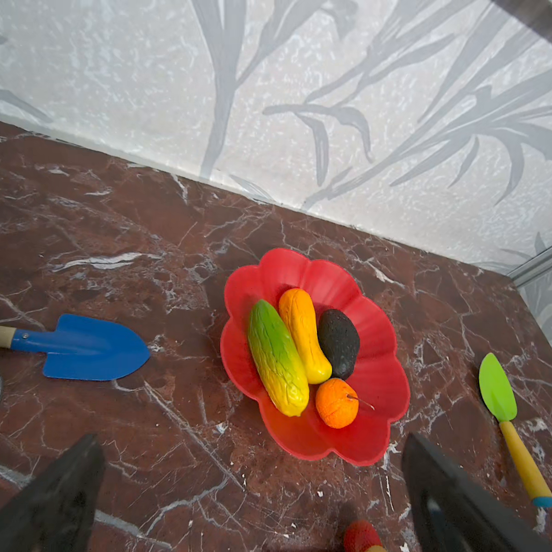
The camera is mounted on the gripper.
Panning a tight window horizontally from the green trowel seen at (x=498, y=391) toward the green-yellow oblong fruit seen at (x=278, y=364): is that a pan to the left or right? Answer: Left
In the horizontal range covered by the blue trowel seen at (x=94, y=348) and the orange ball, is the blue trowel seen at (x=94, y=348) at the right or left end? Answer: Left
Suppose a person claims the orange ball is farther from the lens than the green trowel seen at (x=498, y=391). Is that person right or wrong? Answer: Wrong
To push the green-yellow oblong fruit seen at (x=278, y=364) toward the blue trowel seen at (x=94, y=348), should I put my hand on the left or right side of the green-yellow oblong fruit seen at (x=278, y=364), as seen from the camera? Answer: Right
A gripper sweeps horizontally across the image from the left edge to the right edge. Which does it pass first, the orange ball or the green trowel seen at (x=498, y=391)? Answer: The orange ball
If the camera fired its flash, would the orange ball catch less of that light than the green trowel seen at (x=498, y=391)? Answer: No
